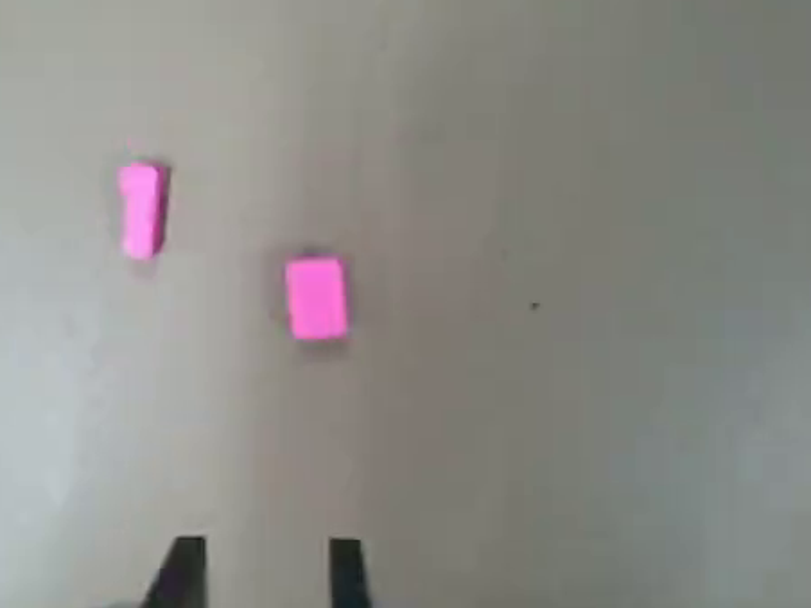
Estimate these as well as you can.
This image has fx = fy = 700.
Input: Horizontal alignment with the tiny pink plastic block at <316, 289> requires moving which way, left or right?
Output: right
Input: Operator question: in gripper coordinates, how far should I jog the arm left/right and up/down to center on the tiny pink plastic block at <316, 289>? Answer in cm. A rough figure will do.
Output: right by 1 and up by 6
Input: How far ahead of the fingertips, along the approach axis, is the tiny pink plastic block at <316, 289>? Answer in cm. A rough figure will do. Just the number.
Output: 14
